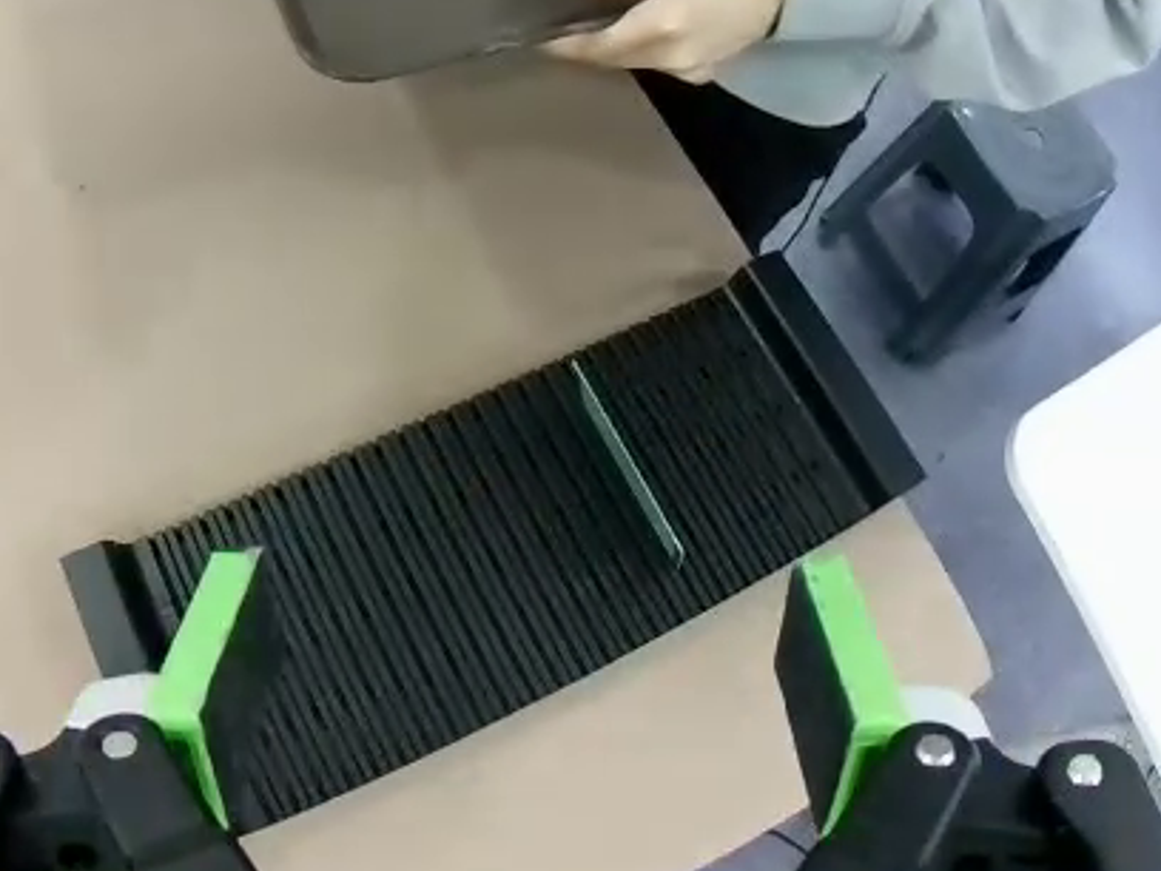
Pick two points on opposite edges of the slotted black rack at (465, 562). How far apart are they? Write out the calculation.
True size ~ 17.5 cm
Opposite edges: (443, 414), (560, 686)
Size in the image = sqrt((560 - 443)**2 + (686 - 414)**2) = 296 px
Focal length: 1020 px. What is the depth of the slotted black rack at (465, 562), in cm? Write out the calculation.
Depth = focal length * true size / size in the image = 1020 * 17.5 / 296 = 60.3 cm
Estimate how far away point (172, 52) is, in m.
0.74
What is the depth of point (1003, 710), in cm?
142.4
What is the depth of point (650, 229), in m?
0.71
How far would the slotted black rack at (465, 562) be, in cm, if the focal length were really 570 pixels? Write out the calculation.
Depth = focal length * true size / size in the image = 570 * 17.5 / 296 = 33.7 cm
